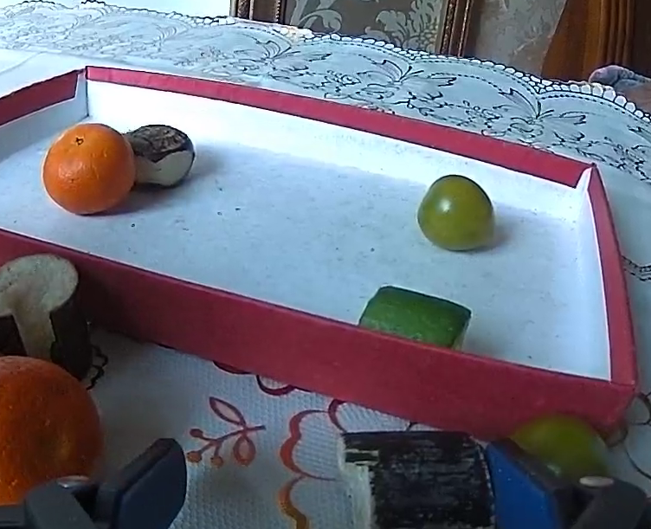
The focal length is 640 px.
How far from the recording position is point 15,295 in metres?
0.18

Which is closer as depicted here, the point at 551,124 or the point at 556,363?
the point at 556,363

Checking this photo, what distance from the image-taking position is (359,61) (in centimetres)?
57.8

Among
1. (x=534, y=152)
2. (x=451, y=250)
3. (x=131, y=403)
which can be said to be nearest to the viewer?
(x=131, y=403)

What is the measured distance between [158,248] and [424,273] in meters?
0.11

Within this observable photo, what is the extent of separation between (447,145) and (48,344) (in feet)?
0.76

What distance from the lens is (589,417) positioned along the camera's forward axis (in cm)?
17.1

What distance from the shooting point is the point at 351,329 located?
7.04 inches

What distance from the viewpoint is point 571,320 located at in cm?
25.2

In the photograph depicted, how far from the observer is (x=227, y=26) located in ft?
2.14

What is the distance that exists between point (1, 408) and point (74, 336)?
54 mm

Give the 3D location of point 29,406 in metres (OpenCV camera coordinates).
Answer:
(-0.070, 0.033, 0.137)

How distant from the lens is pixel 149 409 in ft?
0.62

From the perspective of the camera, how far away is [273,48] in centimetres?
59.0

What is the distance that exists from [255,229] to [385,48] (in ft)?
1.26

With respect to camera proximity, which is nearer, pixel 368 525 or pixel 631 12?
pixel 368 525

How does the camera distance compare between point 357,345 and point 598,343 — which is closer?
point 357,345

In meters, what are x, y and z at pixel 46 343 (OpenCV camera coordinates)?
(-0.083, 0.023, 0.179)

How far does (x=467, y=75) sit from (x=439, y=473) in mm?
486

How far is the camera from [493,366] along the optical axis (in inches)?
6.76

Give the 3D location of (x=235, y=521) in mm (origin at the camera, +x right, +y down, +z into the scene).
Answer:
(-24, 68, 160)

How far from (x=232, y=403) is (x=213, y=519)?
1.75 inches

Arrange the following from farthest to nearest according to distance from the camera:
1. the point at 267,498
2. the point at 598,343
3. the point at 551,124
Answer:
the point at 551,124
the point at 598,343
the point at 267,498
